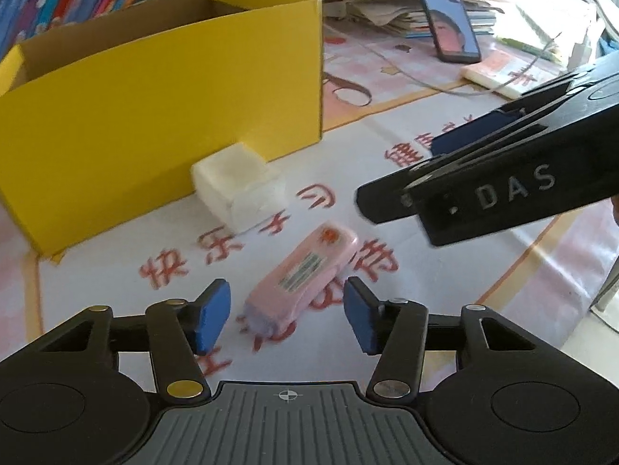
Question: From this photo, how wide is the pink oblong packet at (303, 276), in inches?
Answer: Around 1.0in.

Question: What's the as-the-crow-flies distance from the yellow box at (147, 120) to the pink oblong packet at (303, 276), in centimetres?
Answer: Around 12.7cm.

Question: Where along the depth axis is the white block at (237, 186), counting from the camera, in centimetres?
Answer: Around 20.8cm.

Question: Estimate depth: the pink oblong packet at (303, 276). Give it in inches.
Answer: Around 6.8in.

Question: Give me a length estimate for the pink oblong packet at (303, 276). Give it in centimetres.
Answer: Around 7.5cm.

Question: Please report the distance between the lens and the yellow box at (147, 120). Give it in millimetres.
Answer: Around 194mm.

